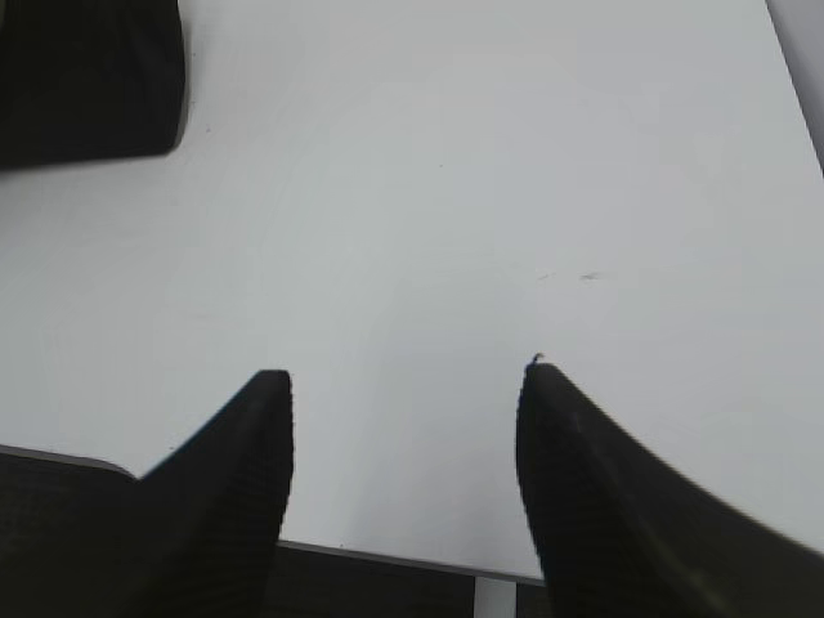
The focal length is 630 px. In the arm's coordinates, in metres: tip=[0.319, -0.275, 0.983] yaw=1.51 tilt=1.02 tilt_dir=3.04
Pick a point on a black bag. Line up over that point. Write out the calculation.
Black bag: pixel (93, 70)
Where the gripper would land: (374, 592)
Gap right in the picture ≈ -0.172 m
Gap up in the picture ≈ 0.271 m
Picture right, in the arm's axes = (cos(yaw), sin(yaw)) = (cos(1.51), sin(1.51)) = (0.061, 0.998)
Picture up, in the arm's axes = (-sin(yaw), cos(yaw)) = (-0.998, 0.061)
Move = gap right · picture right + gap up · picture up = -0.172 · (0.061, 0.998) + 0.271 · (-0.998, 0.061) = (-0.281, -0.155) m
Goal = tip + move = (0.319, -0.275) + (-0.281, -0.155) = (0.038, -0.430) m
Distance to move = √((-0.281)² + (-0.155)²) = 0.321 m
Lined up before moving (within 0.02 m)? 0.321 ≥ 0.02, so no
